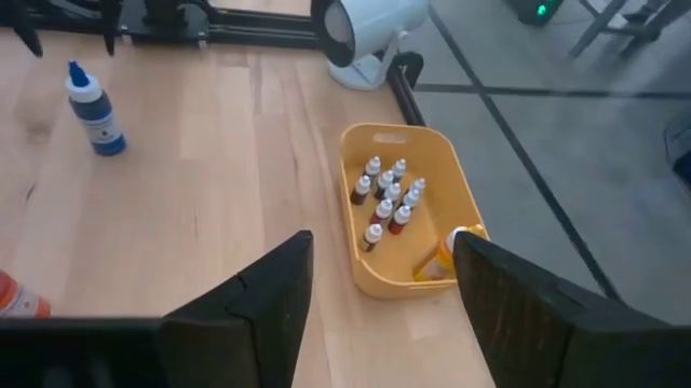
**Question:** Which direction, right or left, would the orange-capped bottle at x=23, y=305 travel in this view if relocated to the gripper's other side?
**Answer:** right

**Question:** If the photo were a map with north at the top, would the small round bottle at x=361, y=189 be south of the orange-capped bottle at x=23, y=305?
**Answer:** no

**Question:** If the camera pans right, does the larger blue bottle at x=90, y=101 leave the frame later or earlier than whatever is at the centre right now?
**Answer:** earlier

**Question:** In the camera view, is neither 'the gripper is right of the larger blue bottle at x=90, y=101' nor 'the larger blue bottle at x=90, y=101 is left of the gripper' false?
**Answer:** yes

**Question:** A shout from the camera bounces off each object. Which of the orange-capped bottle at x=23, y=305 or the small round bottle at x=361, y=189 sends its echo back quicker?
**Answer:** the orange-capped bottle

